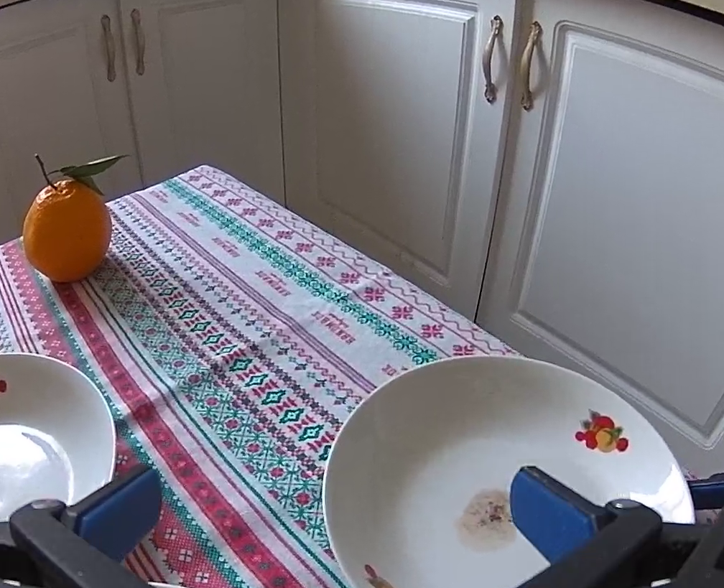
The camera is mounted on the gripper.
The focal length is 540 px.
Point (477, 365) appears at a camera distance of 11.6 in.
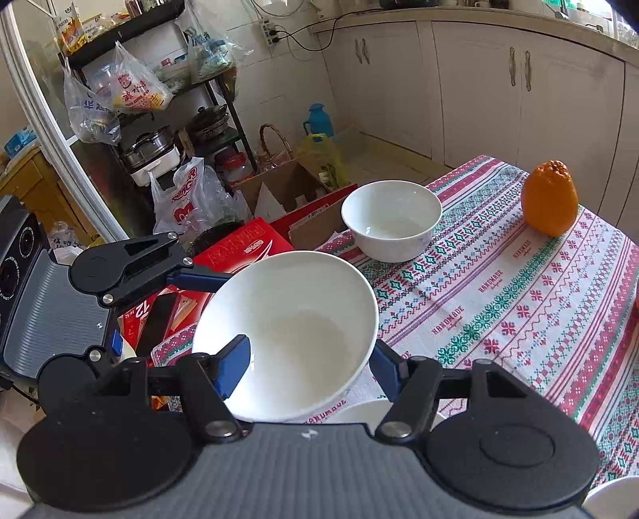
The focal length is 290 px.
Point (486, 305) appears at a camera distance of 10.0 in.
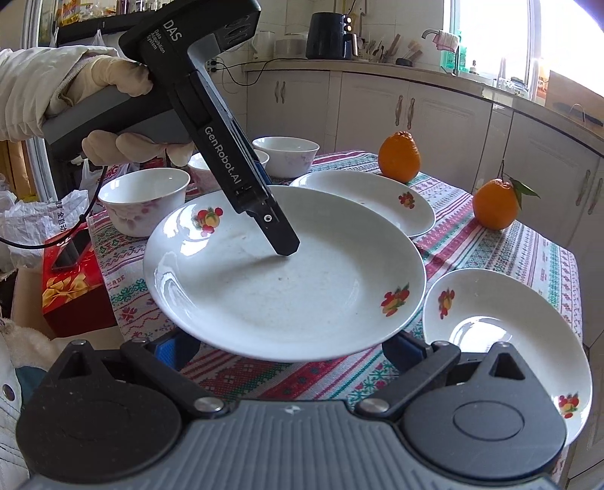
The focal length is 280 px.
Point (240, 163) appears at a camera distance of 5.5 in.
